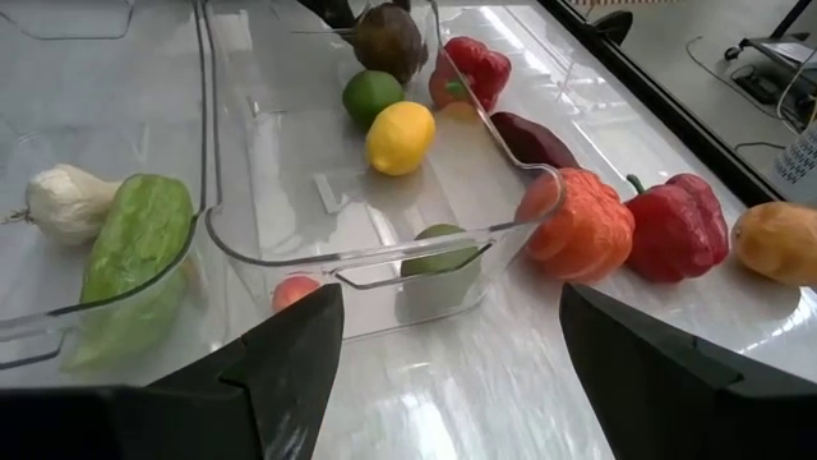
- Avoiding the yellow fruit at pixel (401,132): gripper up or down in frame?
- Down
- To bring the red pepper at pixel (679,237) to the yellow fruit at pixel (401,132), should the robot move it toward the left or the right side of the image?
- Left
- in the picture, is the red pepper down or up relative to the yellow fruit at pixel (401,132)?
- Down
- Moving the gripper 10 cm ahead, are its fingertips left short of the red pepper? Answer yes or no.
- Yes
